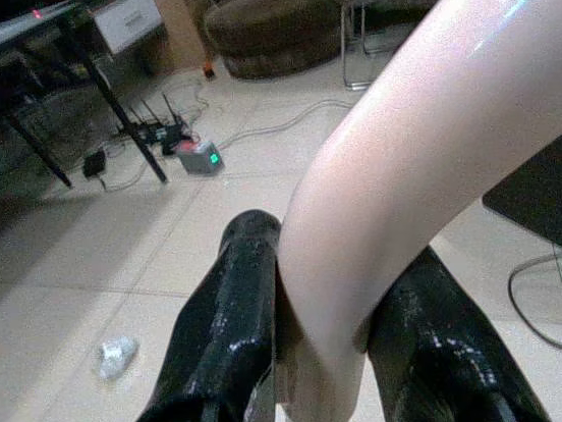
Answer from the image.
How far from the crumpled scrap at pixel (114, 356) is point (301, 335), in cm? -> 99.3 cm
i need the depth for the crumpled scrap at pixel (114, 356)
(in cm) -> 93.9 cm
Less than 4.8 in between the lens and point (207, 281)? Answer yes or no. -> yes
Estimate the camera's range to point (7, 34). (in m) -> 1.040 m
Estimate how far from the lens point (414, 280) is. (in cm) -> 6.6 cm
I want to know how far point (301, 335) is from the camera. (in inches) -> 2.8 in
